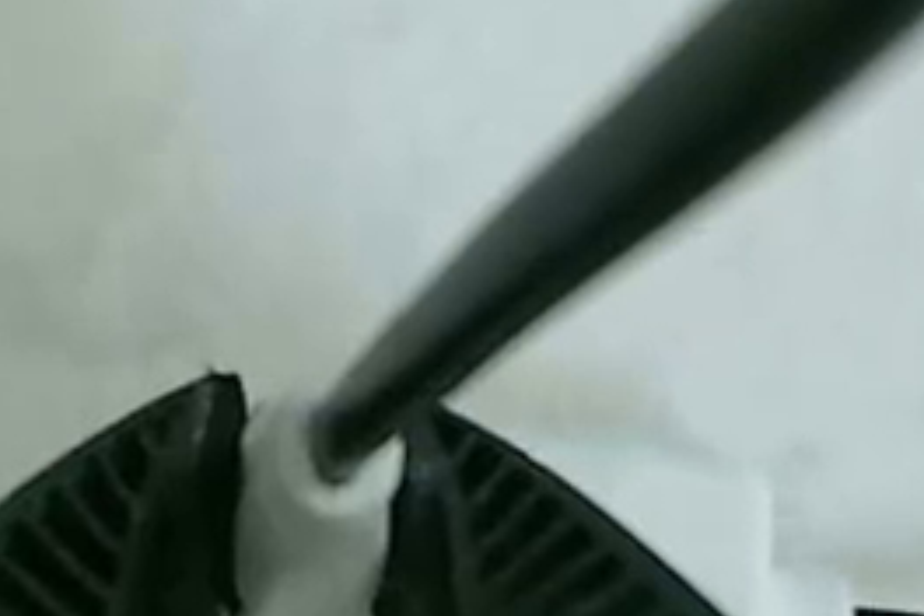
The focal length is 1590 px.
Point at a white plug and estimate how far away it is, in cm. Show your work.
Pixel: (306, 579)
Edge pixels: (235, 541), (384, 562)
Size in pixels = sqrt((384 - 235)^2 + (562 - 541)^2) = 150 px
True size: about 1.2 cm
Distance from the camera = focal length * true size / size in pixels = 1590 * 1.2 / 150 = 12.7 cm
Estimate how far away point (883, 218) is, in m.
0.161
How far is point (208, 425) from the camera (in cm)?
12.5
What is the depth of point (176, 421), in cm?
12.6
